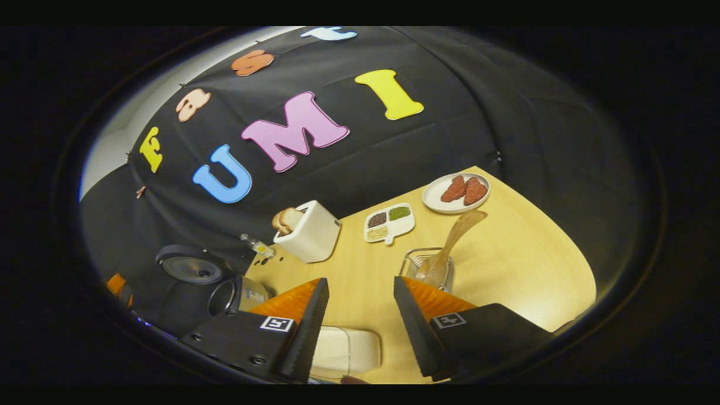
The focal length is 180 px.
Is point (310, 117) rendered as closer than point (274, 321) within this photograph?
No

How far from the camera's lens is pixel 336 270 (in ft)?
1.435

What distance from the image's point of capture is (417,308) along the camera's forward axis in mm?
84

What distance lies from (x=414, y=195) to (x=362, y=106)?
0.380 metres

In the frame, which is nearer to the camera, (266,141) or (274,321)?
(274,321)

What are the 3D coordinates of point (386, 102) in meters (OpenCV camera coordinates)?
(0.091, -0.395, 0.500)

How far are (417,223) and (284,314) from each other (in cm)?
39.7

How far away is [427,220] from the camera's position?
41.4 cm

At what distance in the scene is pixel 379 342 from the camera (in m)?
0.204

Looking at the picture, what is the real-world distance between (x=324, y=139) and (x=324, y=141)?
10 millimetres

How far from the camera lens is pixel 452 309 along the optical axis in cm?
7.5

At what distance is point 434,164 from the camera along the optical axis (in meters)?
0.638

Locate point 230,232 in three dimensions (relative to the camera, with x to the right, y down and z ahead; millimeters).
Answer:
(-762, 176, 808)

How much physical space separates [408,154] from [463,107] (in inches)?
14.16

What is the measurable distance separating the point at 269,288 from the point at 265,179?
492 mm

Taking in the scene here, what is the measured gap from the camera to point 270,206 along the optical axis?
2.385 ft

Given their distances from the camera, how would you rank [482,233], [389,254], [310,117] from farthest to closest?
[310,117], [389,254], [482,233]

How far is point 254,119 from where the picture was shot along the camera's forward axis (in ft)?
1.624

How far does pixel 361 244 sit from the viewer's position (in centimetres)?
47.5

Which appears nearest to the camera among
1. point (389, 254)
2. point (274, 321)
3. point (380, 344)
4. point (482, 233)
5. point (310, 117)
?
point (274, 321)

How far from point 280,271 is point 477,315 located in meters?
0.683

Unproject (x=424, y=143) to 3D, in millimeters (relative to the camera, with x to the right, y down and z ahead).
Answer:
(235, -255, 589)

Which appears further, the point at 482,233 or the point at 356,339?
the point at 482,233
